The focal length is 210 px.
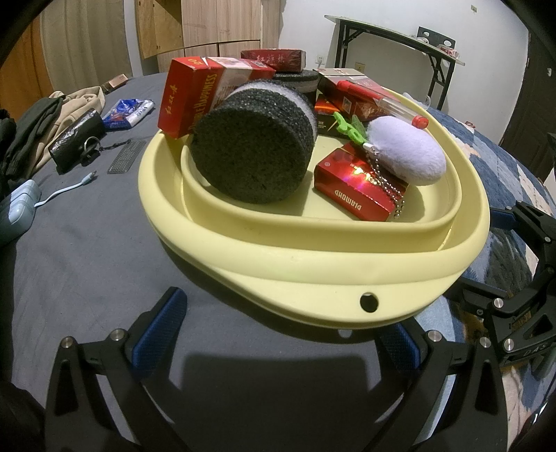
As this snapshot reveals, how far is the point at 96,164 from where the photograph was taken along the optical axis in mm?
166

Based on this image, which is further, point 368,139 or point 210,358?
point 368,139

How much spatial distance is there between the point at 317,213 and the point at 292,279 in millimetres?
68

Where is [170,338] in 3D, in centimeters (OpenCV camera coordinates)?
(-4.8, 5.1, 8.1)

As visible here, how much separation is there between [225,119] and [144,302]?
4.03 inches

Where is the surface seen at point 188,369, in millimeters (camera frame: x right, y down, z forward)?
(-41, 67, 78)

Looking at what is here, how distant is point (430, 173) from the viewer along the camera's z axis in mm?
94

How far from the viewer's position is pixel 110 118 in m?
0.196

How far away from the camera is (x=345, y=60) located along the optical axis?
52.54 inches

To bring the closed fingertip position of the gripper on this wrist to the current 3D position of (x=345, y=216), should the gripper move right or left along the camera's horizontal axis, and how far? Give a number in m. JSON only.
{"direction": "right", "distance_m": 0.045}

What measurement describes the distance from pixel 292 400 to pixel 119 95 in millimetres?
516

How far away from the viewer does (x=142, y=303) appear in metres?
0.095

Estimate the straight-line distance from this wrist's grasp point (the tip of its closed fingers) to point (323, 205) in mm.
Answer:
59

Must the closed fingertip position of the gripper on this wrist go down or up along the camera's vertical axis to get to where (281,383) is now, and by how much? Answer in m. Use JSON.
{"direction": "down", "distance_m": 0.035}

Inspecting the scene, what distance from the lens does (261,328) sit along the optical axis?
93 millimetres

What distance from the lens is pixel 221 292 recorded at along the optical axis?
0.102 m

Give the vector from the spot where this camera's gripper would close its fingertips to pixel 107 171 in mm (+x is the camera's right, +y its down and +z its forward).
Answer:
(-165, -92, 28)

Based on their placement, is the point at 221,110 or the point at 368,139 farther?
the point at 368,139

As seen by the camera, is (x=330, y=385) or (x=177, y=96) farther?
(x=177, y=96)

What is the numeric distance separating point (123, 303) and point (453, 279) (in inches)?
6.69

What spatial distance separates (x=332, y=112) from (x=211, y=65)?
4.47 inches

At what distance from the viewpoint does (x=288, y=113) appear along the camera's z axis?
3.59 inches

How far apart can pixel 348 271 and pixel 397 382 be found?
72 mm

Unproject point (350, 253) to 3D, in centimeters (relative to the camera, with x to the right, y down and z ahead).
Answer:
(2.9, 0.9, 7.6)

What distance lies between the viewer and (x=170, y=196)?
11.0cm
